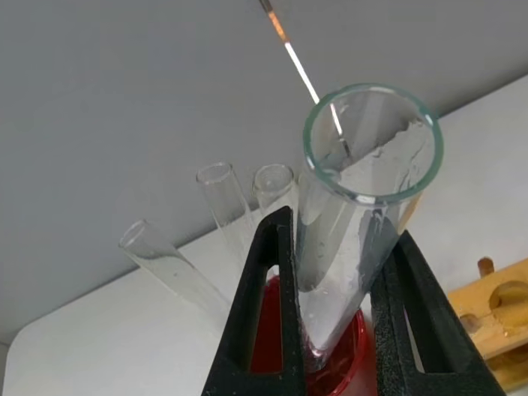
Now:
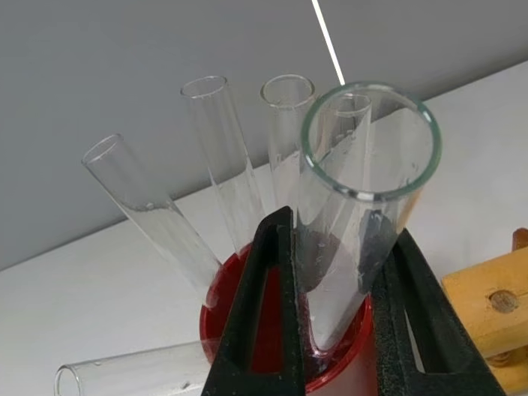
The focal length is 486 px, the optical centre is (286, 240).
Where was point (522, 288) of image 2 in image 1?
[483, 311]
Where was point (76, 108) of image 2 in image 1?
[100, 174]
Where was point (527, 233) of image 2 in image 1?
[489, 262]
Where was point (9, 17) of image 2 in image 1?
[40, 110]
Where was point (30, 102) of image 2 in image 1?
[60, 174]
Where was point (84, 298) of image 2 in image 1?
[119, 336]
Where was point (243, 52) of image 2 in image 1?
[240, 113]
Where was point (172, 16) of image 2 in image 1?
[177, 93]
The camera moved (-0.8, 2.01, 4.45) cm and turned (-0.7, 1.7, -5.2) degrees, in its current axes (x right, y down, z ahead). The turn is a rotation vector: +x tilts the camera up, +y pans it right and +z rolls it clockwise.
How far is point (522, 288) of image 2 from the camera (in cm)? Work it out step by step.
Same point in image 1: (483, 311)
Lens distortion: small
With the camera's turn undone = (483, 311) rotated by (0.7, -1.7, 5.2) degrees = (459, 321)
Shift in x = 459 − 522 = -63 px
Pixels from centre = 459 − 286 = 173 px
Depth = (focal length × move right − pixels from centre × move ahead) ÷ shift = (486 × (-0.8) − 173 × 4.45) ÷ (-63) = (-388.8 − 769.85) ÷ (-63) = -1158.65 ÷ (-63) = 18.4 cm
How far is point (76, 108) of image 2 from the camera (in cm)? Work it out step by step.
Same point in image 1: (100, 174)
Lens distortion: small
With the camera's turn undone = (100, 174) rotated by (0.7, -1.7, 5.2) degrees = (90, 150)
Shift in y = 150 − 108 = 42 px
Pixels from centre = 150 − 240 = -90 px
Depth = (focal length × move down − pixels from centre × move ahead) ÷ shift = (486 × 2.01 − (-90) × 4.45) ÷ 42 = (976.86 − (-400.5)) ÷ 42 = 1377.36 ÷ 42 = 32.8 cm
